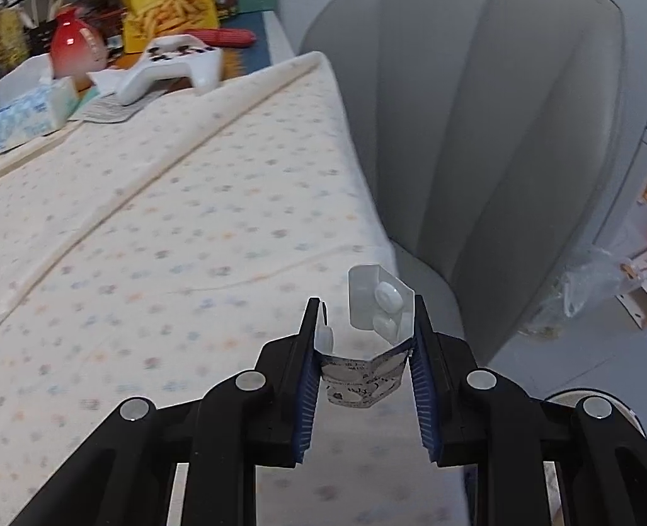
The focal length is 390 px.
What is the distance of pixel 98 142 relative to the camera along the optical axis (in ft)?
1.259

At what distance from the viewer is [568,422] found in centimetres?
6.5

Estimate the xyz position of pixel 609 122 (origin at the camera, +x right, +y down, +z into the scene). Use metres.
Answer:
(0.265, -0.123, 0.271)

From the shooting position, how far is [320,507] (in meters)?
0.158

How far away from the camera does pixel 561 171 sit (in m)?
0.325

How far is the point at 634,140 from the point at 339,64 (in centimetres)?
71.6

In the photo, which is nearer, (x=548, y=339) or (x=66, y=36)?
(x=66, y=36)

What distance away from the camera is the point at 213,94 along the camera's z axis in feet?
1.181

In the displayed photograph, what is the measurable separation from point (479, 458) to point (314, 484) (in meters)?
0.127

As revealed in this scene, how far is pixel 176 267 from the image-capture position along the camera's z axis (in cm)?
25.9

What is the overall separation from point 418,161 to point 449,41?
18.2cm

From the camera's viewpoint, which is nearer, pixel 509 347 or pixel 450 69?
pixel 450 69

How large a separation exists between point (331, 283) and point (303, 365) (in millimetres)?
155

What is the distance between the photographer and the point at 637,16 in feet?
1.631

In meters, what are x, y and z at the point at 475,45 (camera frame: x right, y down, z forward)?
(0.193, -0.276, 0.412)

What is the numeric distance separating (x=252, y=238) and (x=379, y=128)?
368mm

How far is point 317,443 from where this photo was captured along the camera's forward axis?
0.589 ft

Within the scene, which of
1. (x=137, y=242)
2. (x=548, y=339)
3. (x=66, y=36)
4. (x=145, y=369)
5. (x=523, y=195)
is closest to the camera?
(x=145, y=369)

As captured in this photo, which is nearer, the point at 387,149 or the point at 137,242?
the point at 137,242

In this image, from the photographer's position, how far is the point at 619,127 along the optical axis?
273mm

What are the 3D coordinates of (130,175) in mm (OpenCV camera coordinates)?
(-173, -72, 309)

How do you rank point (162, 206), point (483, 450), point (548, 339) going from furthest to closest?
point (548, 339) > point (162, 206) > point (483, 450)

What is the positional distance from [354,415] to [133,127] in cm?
38.7
